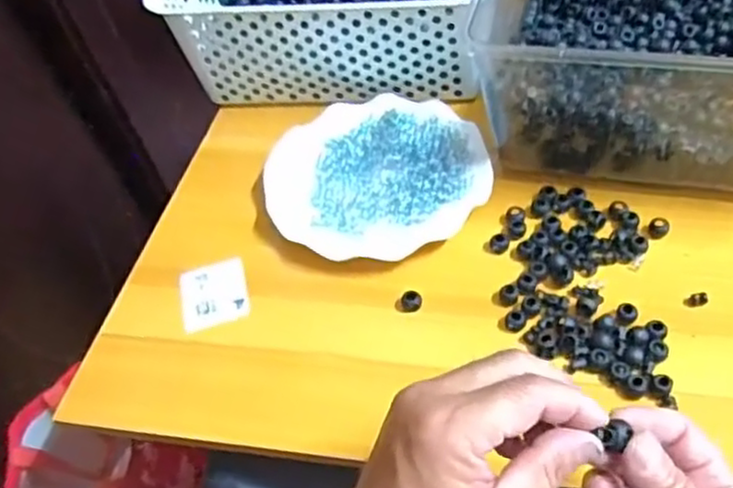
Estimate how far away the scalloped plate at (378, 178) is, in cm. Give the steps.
Edge pixels: (262, 178), (494, 178)
True size ≈ 19.7 cm
Size in pixels = 494 - 262 = 232 px
Focal length ≈ 710 px
Depth = focal length * true size / size in pixels = 710 * 19.7 / 232 = 60.3 cm
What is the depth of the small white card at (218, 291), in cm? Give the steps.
Edge pixels: (181, 305), (247, 285)
True size ≈ 5.5 cm
Size in pixels = sqrt((247 - 181)^2 + (305 - 285)^2) = 69 px
Depth = focal length * true size / size in pixels = 710 * 5.5 / 69 = 56.6 cm
